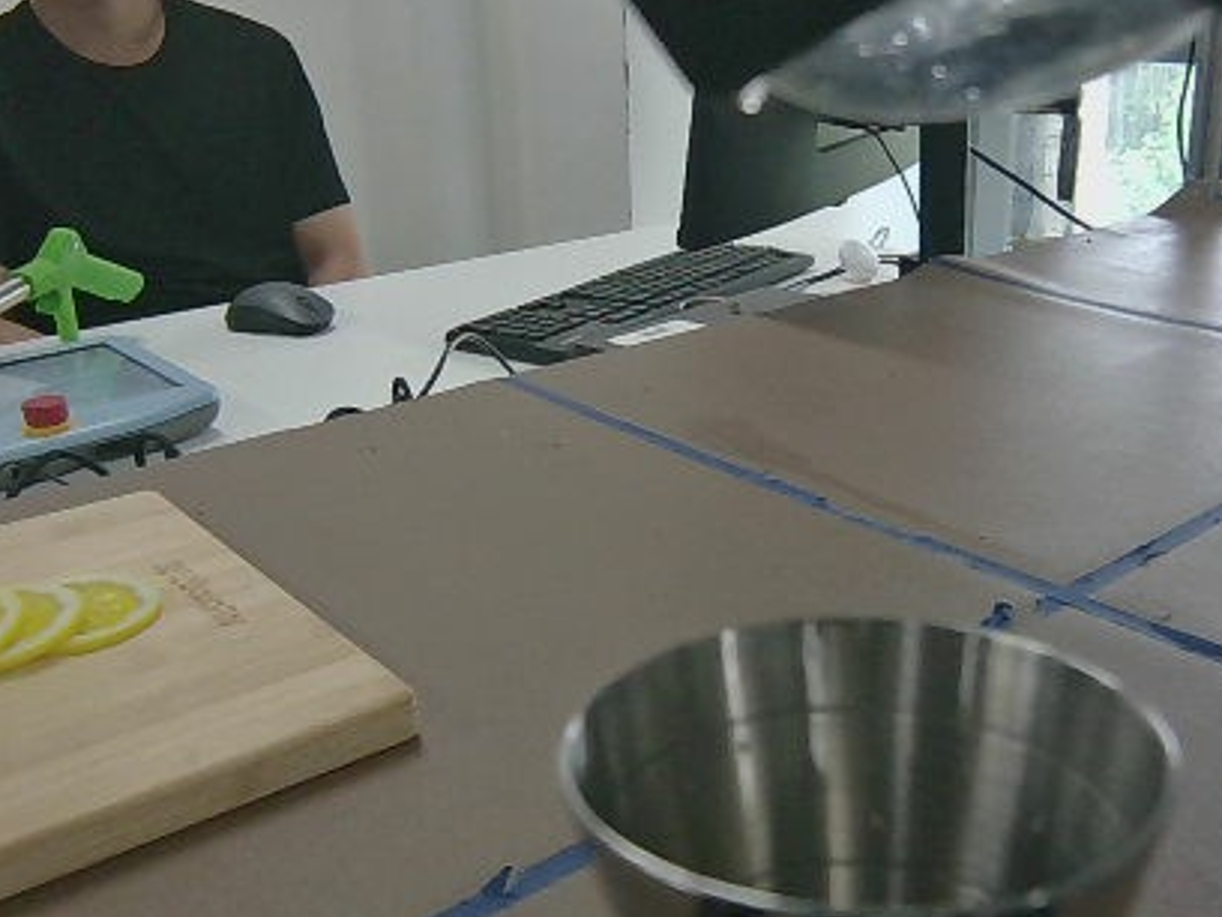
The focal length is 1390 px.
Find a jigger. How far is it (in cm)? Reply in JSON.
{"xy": [876, 831], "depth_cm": 16.7}
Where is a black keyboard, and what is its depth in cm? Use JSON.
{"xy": [576, 322], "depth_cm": 126.4}
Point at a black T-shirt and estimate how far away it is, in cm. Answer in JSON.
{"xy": [184, 163], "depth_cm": 162.3}
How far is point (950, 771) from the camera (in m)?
0.167
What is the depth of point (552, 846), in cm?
40.2
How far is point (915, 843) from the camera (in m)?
0.167
